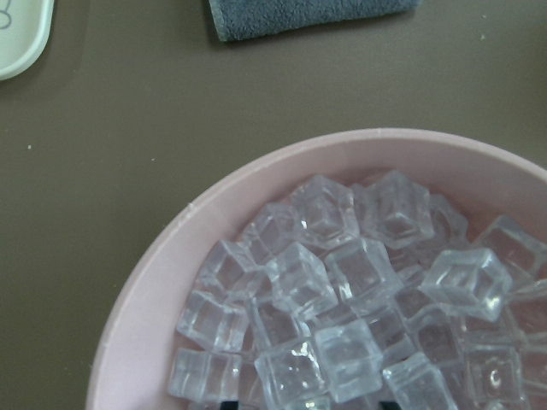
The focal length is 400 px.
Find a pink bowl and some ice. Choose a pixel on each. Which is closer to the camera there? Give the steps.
Pink bowl: pixel (487, 179), depth ≈ 14.1 cm
Ice: pixel (467, 281), depth ≈ 16.1 cm
Comparison: 14.1 < 16.1
Answer: pink bowl
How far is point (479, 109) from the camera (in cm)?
23.4
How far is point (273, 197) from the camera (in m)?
0.166
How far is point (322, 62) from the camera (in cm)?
23.8
